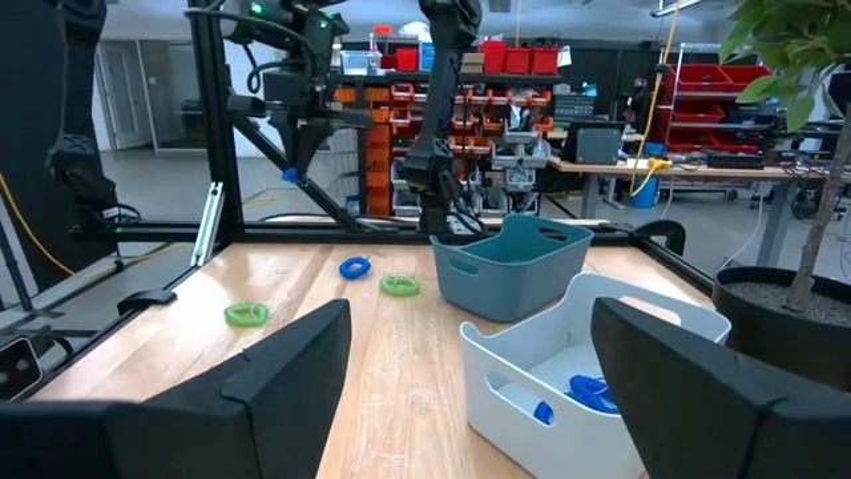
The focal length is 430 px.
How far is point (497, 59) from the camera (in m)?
2.17
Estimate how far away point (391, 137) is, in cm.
254.2
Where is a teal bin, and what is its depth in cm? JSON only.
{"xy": [507, 273], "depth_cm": 46.4}
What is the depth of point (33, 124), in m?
2.26
